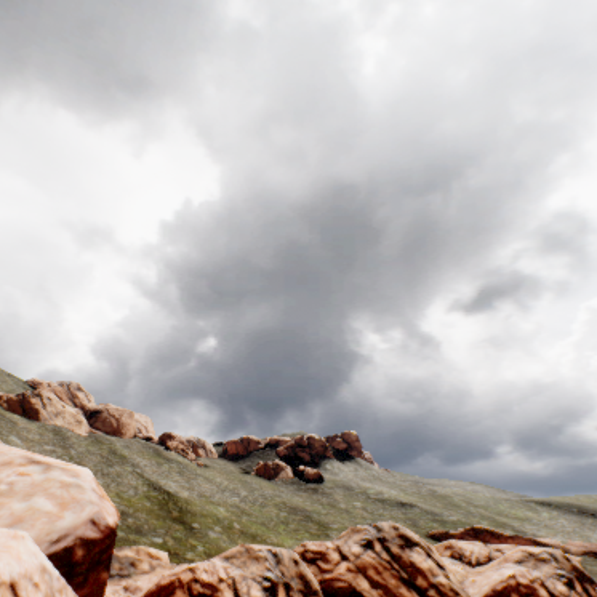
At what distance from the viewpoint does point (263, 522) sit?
63.7 metres

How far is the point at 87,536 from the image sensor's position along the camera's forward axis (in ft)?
43.3

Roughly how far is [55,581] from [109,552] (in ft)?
16.6

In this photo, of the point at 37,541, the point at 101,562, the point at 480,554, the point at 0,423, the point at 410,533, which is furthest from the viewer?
the point at 0,423

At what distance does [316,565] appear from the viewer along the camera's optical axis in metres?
44.1

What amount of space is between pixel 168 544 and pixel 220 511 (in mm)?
14169

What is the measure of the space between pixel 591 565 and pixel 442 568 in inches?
1193

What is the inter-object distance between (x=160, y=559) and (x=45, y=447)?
35.0 metres

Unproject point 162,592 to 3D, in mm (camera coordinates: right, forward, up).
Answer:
(-8346, 28783, -18139)

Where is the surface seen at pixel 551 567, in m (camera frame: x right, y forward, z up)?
(23.43, 49.10, -25.58)

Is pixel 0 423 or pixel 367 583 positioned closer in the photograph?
pixel 367 583

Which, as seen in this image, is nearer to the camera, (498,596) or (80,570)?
(80,570)

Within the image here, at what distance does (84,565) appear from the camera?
42.3 ft

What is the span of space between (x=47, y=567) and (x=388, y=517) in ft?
246

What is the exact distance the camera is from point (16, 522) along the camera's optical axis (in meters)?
12.4

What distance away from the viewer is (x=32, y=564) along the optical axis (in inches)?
341

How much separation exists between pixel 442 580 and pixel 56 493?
4141cm

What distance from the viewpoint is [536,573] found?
47.6 meters

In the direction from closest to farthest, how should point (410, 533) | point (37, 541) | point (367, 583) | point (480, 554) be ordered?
point (37, 541), point (367, 583), point (410, 533), point (480, 554)

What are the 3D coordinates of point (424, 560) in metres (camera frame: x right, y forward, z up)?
(11.46, 46.78, -24.47)

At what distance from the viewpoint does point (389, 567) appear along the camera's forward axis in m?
44.4

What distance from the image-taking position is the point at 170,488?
6577 cm
